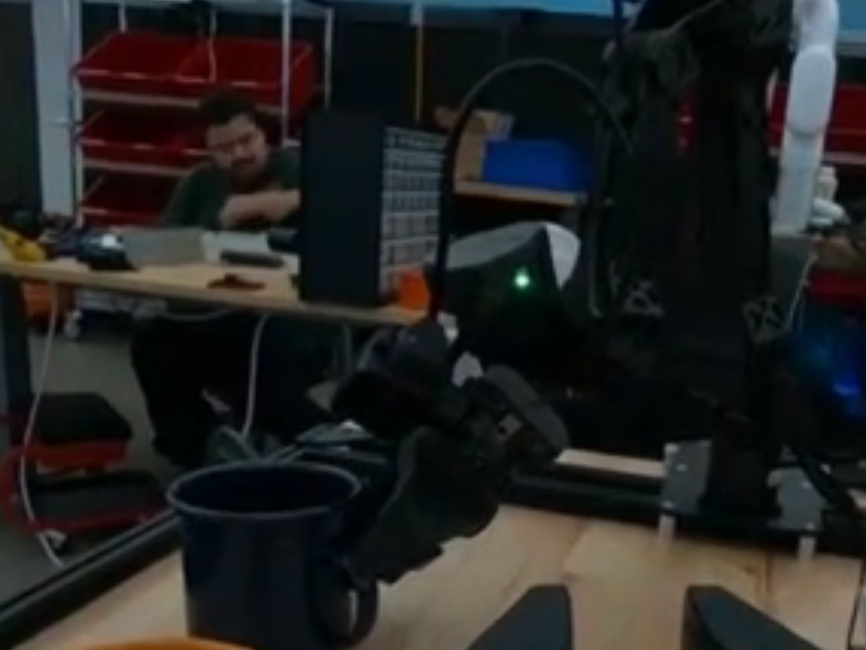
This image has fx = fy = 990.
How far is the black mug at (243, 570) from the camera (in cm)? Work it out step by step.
Real size ~ 8.0 cm
Opposite edges: (186, 579), (343, 557)
Size in pixels = sqrt((343 - 186)**2 + (579 - 557)**2) = 159 px
Distance = focal length * real size / size in pixels = 990 * 8.0 / 159 = 49.8 cm
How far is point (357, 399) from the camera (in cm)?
54.7
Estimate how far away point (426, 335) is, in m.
0.539
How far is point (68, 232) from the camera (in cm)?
280.9
